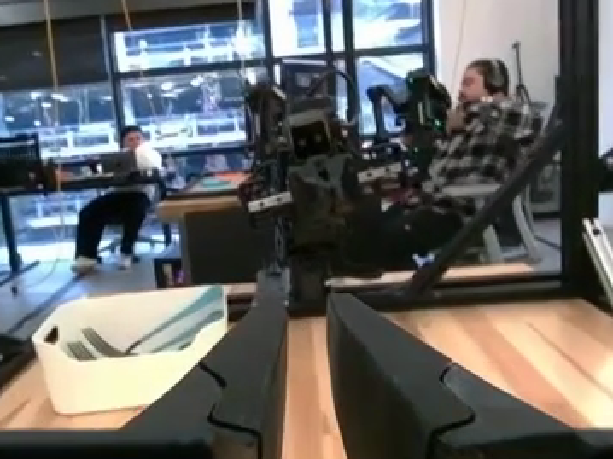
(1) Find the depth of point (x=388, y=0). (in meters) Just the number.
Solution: 4.756
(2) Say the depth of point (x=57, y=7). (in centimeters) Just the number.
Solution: 435.1
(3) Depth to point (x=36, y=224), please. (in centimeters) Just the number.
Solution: 447.6
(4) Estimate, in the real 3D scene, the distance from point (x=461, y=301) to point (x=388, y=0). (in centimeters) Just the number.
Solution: 449.9
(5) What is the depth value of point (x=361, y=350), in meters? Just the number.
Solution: 0.082
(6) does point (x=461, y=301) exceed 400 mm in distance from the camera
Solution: yes
